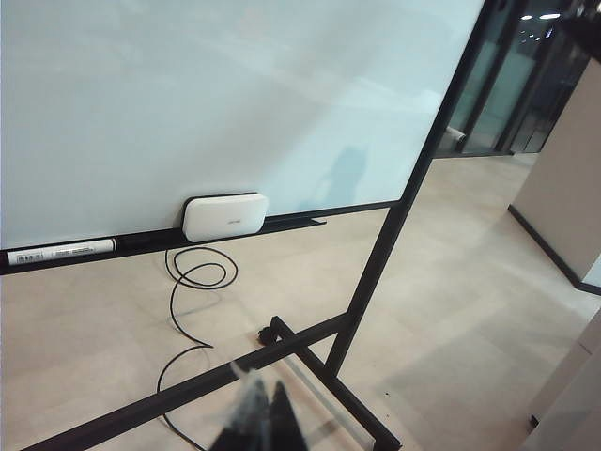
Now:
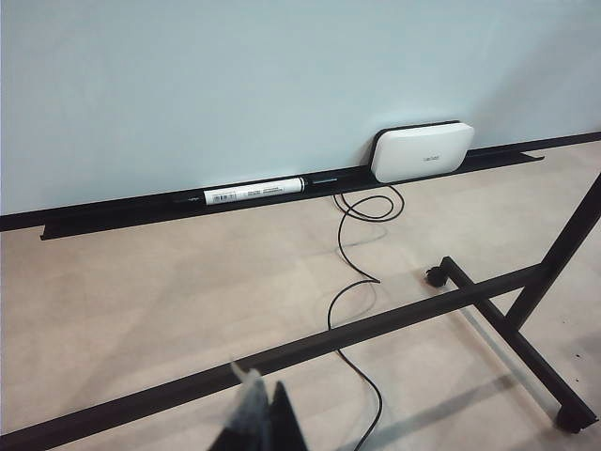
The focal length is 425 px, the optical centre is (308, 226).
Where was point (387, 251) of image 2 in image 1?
[221, 316]
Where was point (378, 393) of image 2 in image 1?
out of view
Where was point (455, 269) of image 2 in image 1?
[283, 327]
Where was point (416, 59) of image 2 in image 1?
[214, 143]
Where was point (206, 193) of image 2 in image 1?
[9, 254]
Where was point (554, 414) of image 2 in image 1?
[370, 449]
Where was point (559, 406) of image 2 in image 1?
[373, 441]
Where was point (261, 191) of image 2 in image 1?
[70, 251]
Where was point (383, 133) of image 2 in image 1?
[191, 201]
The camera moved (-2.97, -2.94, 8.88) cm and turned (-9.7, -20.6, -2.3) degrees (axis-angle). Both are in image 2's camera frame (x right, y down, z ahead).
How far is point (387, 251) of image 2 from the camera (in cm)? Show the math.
In image 1: (221, 316)
Lens distortion: small
With the camera's turn undone = (221, 316) rotated by (9.7, 20.6, 2.3) degrees = (374, 241)
Disparity in x = 374 − 387 = -13 px
Pixels from centre = 374 − 308 = 66 px
Depth = (focal length × move right − pixels from centre × move ahead) / disparity = (425 × (-2.97) − 66 × 8.88) / (-13) = (-1262.25 − 586.08) / (-13) = -1848.33 / (-13) = 142.2 cm
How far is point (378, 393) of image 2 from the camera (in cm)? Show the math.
In image 1: out of view, so can't triangulate
Estimated depth ≈ 102.7 cm
